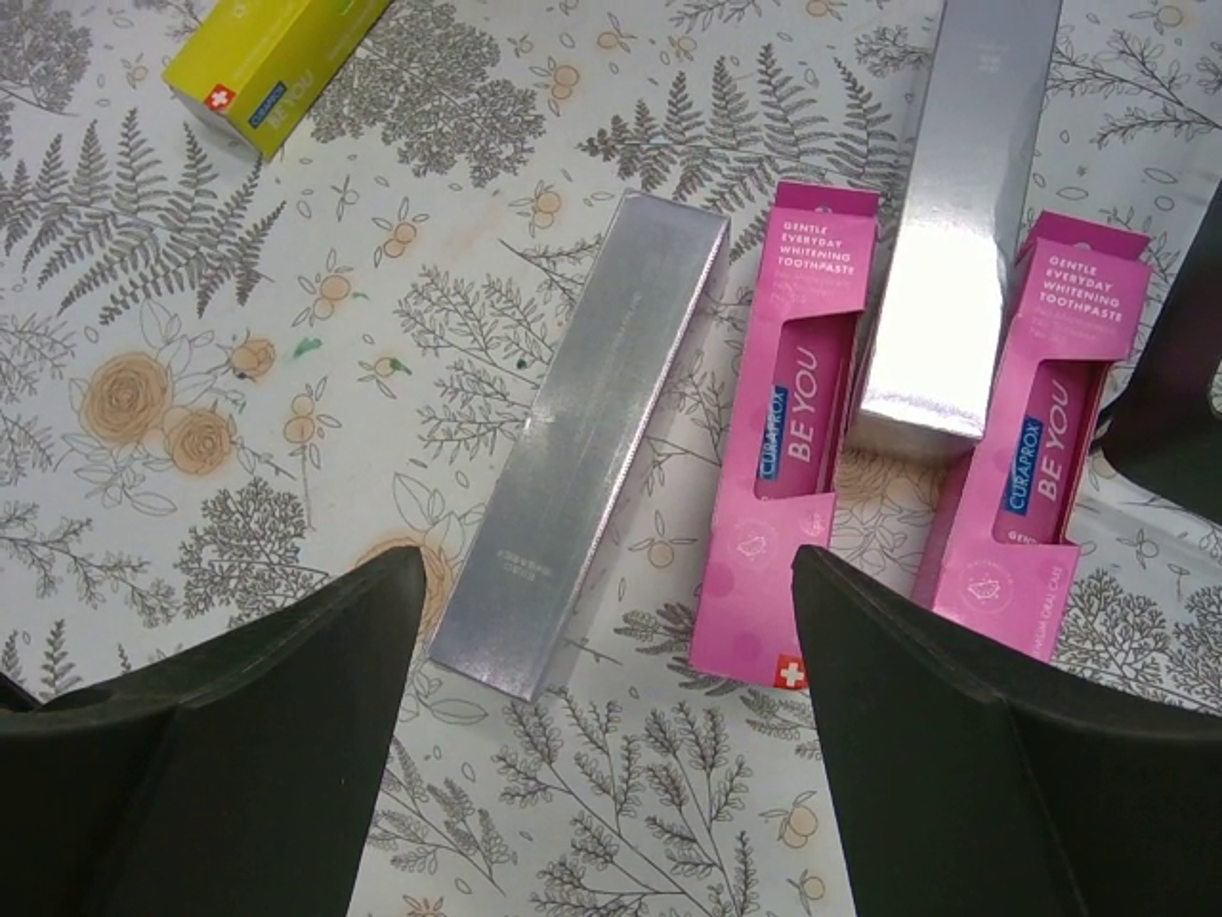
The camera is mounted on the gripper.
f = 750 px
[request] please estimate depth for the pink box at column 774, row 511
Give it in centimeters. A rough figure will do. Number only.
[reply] 23
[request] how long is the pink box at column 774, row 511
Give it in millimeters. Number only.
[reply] 172
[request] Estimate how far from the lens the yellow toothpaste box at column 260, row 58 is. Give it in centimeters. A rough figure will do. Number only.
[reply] 30
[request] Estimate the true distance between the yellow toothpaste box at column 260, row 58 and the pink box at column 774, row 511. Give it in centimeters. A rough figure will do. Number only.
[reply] 27
